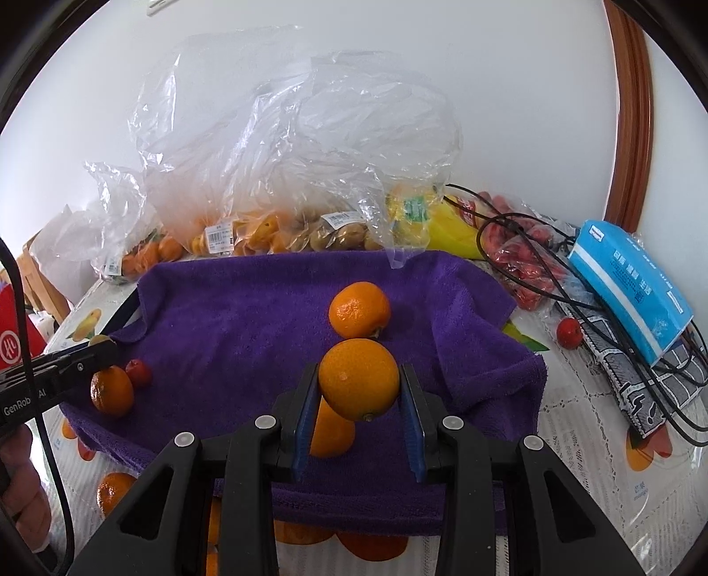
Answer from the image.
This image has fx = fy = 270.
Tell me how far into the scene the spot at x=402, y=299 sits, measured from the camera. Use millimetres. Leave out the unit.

233

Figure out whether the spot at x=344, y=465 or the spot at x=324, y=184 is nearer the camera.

spot at x=344, y=465

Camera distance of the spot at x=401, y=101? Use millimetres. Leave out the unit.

143

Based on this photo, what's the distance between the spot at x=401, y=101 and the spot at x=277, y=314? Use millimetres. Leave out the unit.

196

